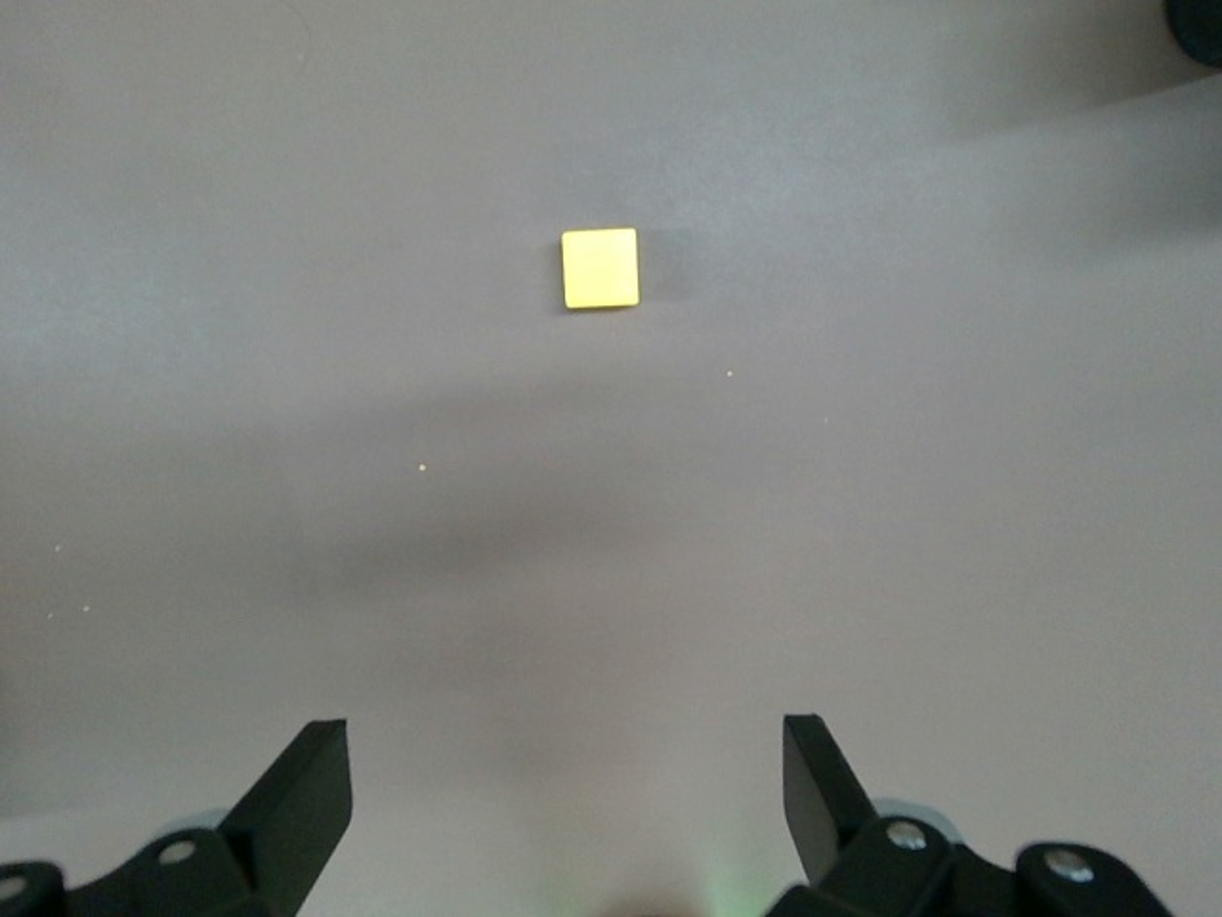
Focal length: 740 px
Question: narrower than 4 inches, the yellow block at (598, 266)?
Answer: Yes.

